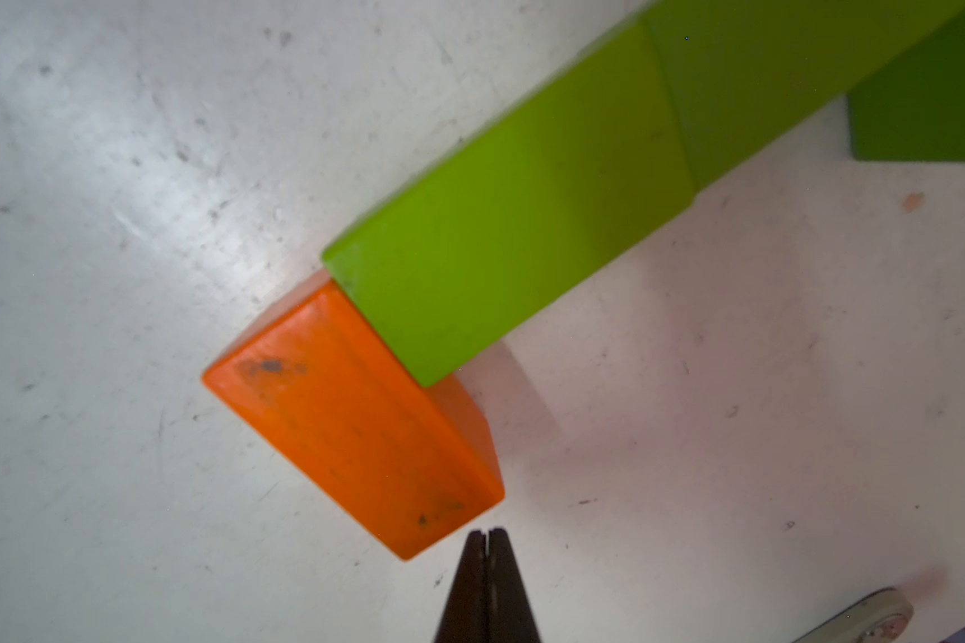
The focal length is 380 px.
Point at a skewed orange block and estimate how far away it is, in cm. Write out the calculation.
Location: (390, 442)
Opposite edges: (313, 480), (408, 373)
Span in the image = √((408 − 313)² + (480 − 373)²) = 143 px
Actual span ≈ 3.0 cm
Depth = focal length × actual span / span in the image = 380 × 3.0 / 143 = 8.0 cm
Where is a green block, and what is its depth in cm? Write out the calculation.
Location: (574, 176)
Opposite edges: (373, 326), (670, 103)
Span in the image = √((670 − 373)² + (326 − 103)²) = 371 px
Actual span ≈ 6.1 cm
Depth = focal length × actual span / span in the image = 380 × 6.1 / 371 = 6.2 cm
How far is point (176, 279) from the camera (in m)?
0.085
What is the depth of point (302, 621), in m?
0.134
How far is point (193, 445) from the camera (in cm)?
10.1
